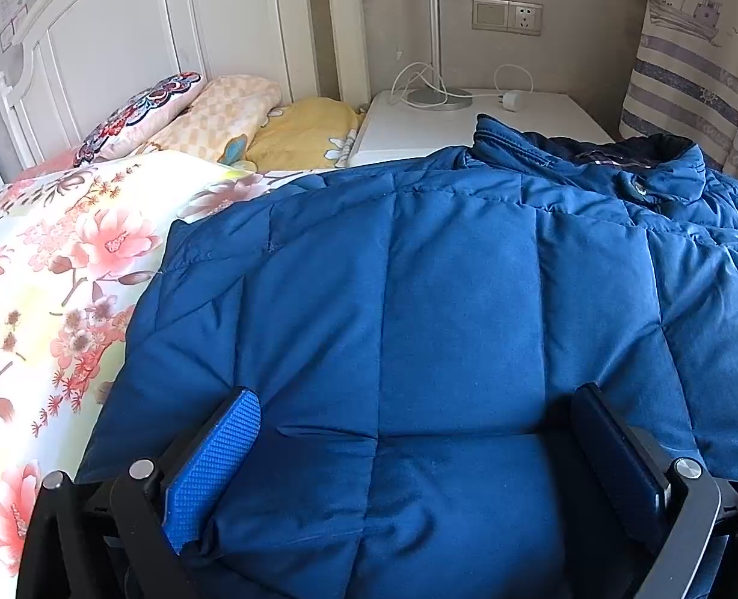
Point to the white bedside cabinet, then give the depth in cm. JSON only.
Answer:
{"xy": [414, 125], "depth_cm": 67.2}

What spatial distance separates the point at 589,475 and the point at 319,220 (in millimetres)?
125

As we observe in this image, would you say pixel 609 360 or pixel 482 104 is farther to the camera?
pixel 482 104

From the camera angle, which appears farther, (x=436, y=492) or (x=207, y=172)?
(x=207, y=172)

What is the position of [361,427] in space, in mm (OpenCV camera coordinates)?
(-3, 35, 98)

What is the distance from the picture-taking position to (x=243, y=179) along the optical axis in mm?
287

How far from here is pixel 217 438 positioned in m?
0.09

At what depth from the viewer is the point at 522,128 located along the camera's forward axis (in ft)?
2.07

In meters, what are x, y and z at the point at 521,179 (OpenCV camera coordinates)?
(0.062, -0.050, 0.139)

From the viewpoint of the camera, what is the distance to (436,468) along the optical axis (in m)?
0.09

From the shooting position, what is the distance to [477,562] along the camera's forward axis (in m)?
0.07

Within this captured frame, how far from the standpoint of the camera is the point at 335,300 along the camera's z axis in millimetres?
115

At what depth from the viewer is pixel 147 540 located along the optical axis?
1.88 inches

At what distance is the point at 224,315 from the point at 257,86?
86.6cm

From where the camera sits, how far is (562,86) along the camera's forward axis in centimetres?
76.3

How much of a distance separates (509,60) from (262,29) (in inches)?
24.77

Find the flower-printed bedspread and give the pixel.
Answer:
[35,276]

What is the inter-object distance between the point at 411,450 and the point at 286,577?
4.7 centimetres

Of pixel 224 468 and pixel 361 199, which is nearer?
pixel 224 468
